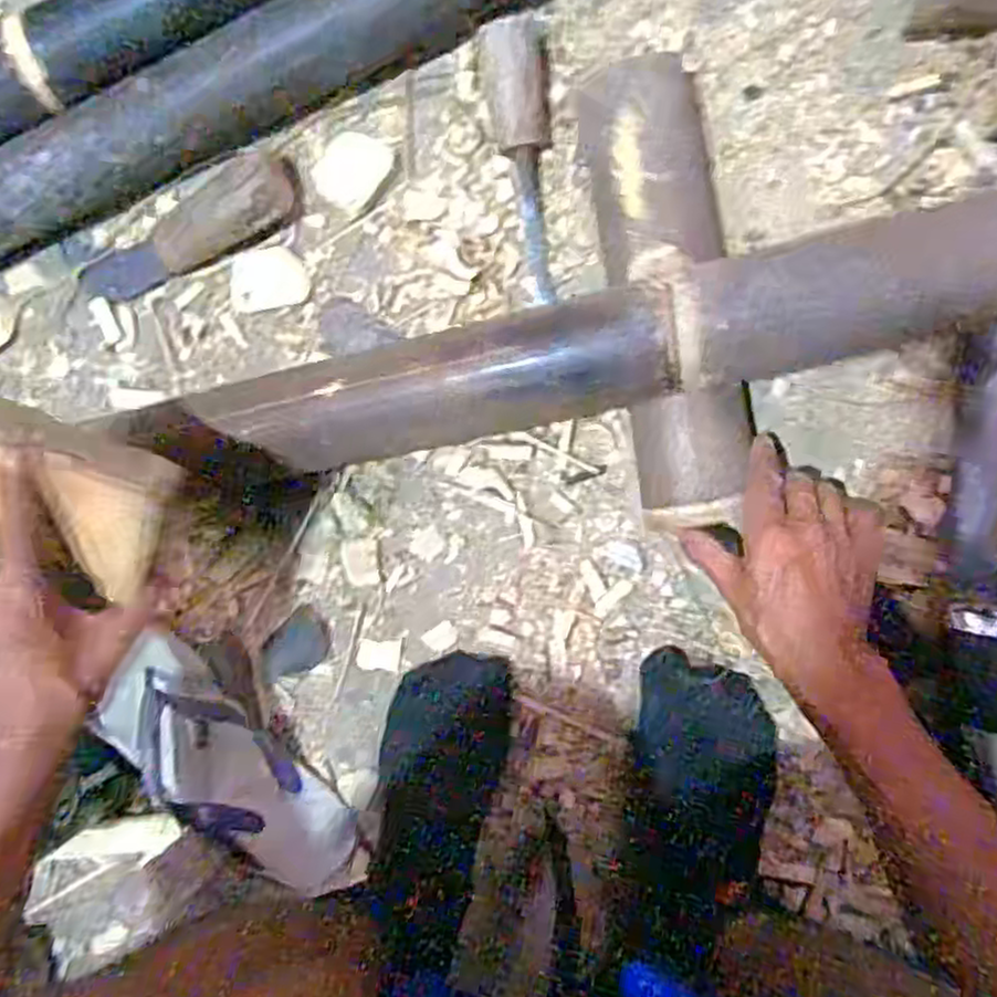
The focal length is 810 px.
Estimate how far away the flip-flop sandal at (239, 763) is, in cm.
64.0
